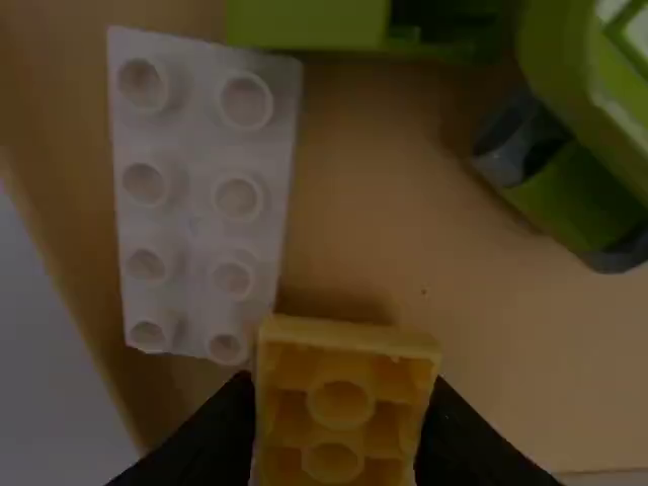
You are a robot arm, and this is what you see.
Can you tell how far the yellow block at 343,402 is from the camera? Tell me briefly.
About 0.070 m.

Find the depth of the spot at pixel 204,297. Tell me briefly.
It's 0.084 m away.

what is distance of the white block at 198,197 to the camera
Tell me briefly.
Somewhere near 0.076 m.

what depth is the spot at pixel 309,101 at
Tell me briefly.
About 0.074 m from the camera.

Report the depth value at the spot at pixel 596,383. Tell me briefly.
It's roughly 0.095 m from the lens.

